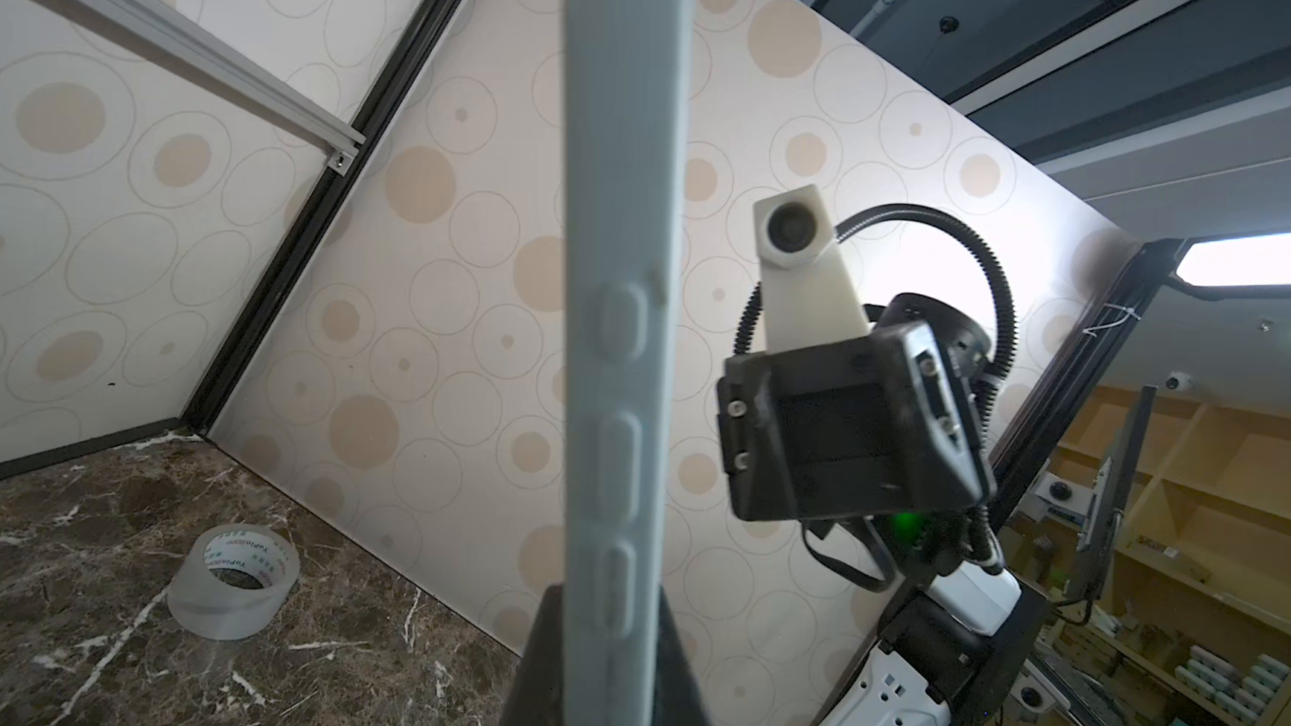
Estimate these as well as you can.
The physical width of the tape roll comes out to 3.7 inches.
